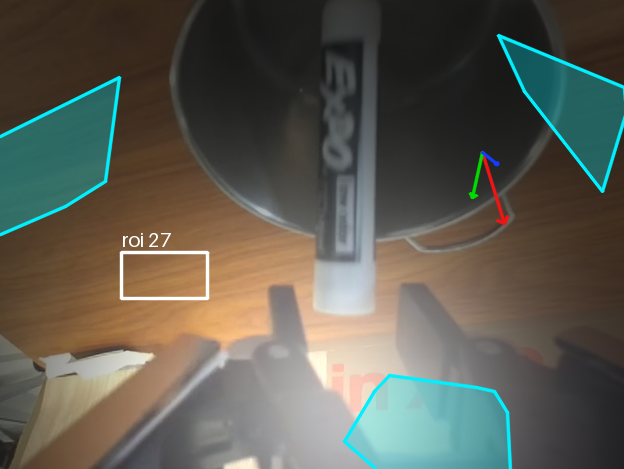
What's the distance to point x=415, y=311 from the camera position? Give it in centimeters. 16.1 cm
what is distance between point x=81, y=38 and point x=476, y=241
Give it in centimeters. 20.1 cm
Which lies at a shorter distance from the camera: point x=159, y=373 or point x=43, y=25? point x=159, y=373
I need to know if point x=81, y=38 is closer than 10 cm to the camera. no
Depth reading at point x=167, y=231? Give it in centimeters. 30.3 cm
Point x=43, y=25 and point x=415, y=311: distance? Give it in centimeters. 18.4 cm
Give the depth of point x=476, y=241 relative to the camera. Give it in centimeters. 29.4 cm
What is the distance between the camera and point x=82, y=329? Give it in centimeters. 37.1 cm
